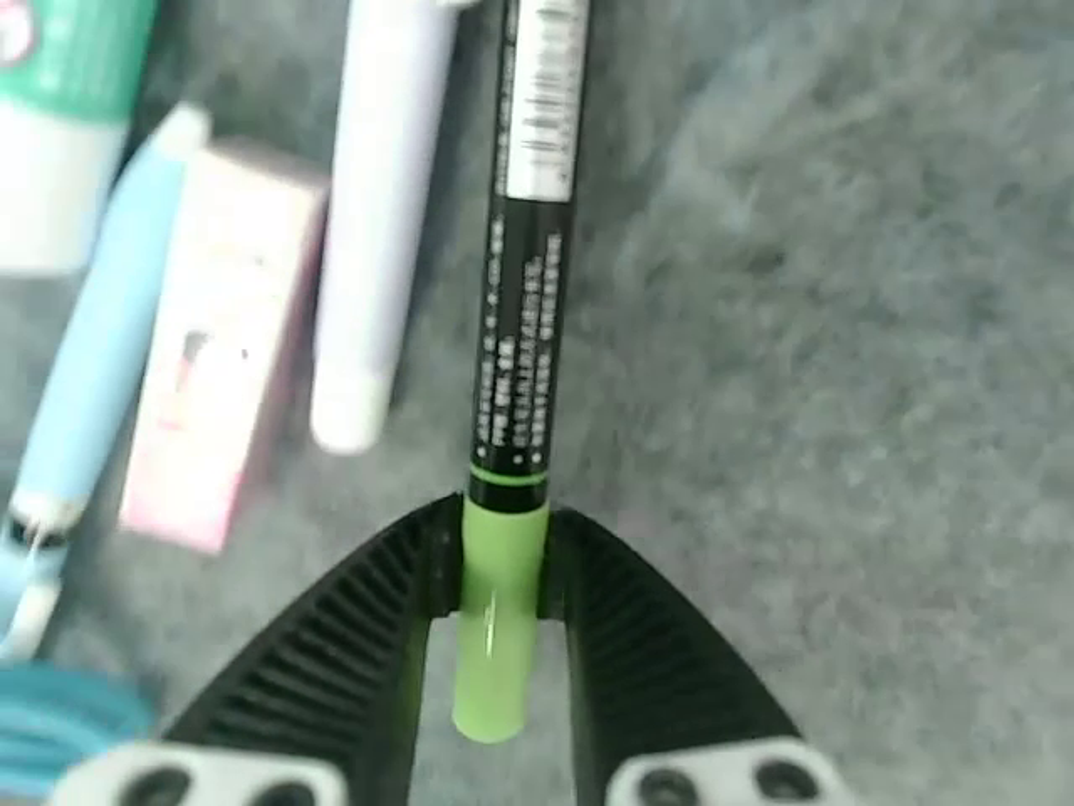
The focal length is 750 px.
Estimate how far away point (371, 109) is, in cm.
9.8
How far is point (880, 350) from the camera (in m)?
0.119
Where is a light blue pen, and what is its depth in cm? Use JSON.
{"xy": [103, 334], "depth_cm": 11.3}
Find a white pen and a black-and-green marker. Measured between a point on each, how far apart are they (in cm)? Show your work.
White pen: pixel (391, 204), depth: about 10.4 cm
Black-and-green marker: pixel (522, 286), depth: about 10.3 cm
Gap across the image: about 2.1 cm
Depth gap = 10.4 - 10.3 = 0.1 cm
Distance = sqrt(gap across the image^2 + depth gap^2) = sqrt(2.1^2 + 0.1^2) = 2.1 cm
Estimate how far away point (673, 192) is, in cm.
10.8
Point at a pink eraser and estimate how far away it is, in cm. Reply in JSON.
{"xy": [210, 334], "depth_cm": 10.7}
